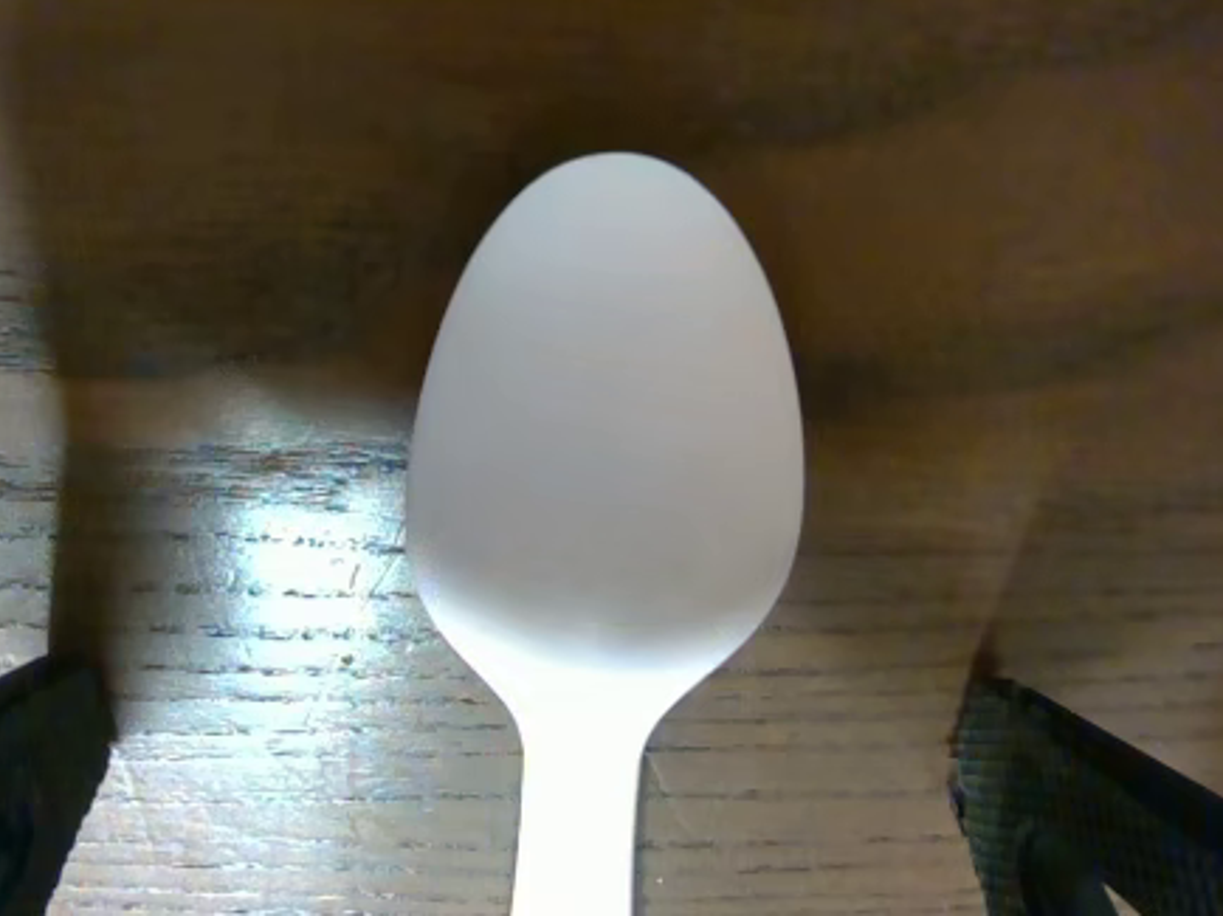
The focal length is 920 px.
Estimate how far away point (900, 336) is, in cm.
7.8
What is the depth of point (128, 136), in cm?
7.1
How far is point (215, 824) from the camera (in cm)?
10.2
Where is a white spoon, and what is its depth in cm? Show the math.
Location: (607, 460)
Edge pixels: (407, 535), (796, 535)
Apparent size = 796 − 407 = 389 px
Actual size ≈ 3.5 cm
Distance from the camera = focal length × actual size / apparent size = 920 × 3.5 / 389 = 8.3 cm
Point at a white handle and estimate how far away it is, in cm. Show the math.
Location: (581, 762)
Edge pixels: (523, 818), (636, 824)
Apparent size = √((636 − 523)² + (824 − 818)²) = 113 px
Actual size ≈ 1.3 cm
Distance from the camera = focal length × actual size / apparent size = 920 × 1.3 / 113 = 10.6 cm
